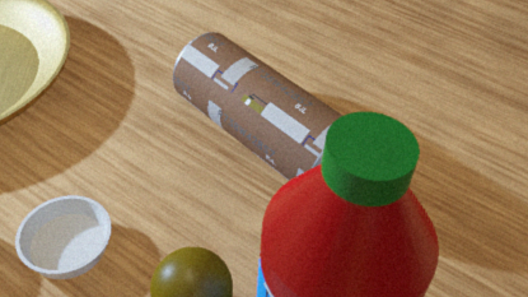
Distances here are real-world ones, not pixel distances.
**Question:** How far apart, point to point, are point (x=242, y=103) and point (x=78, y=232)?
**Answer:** Approximately 4.9 inches.

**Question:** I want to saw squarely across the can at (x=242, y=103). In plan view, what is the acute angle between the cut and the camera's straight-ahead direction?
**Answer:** Approximately 45 deg.

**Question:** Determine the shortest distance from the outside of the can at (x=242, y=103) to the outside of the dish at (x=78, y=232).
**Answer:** Approximately 3.7 inches.

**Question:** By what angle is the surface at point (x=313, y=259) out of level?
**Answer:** Approximately 58 deg.

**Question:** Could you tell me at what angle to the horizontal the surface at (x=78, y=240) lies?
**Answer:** Approximately 0 deg.

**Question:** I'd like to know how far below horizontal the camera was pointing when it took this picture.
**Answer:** Approximately 48 deg.

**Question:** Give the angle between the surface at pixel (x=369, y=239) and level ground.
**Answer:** Approximately 58 deg.

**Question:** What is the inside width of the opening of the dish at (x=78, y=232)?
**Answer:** Approximately 1.9 inches.

